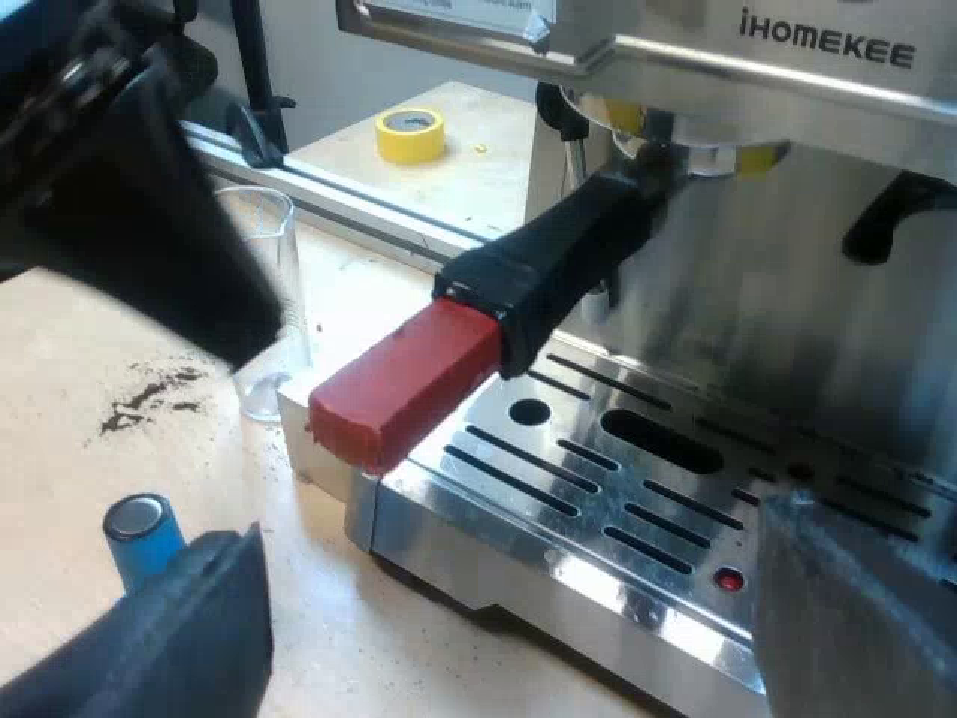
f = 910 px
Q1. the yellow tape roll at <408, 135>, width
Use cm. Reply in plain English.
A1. Measured across, the yellow tape roll at <408, 135> comes to 5.5 cm.

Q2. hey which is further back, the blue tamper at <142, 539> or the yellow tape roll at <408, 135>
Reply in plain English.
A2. In this photo, of the blue tamper at <142, 539> and the yellow tape roll at <408, 135>, the more distant one is the yellow tape roll.

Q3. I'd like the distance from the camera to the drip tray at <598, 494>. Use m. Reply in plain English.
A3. The z-distance from the camera to the drip tray at <598, 494> is 0.363 m.

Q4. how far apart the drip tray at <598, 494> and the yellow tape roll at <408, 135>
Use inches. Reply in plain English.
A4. The vector from the drip tray at <598, 494> to the yellow tape roll at <408, 135> has a length of 17.4 in.

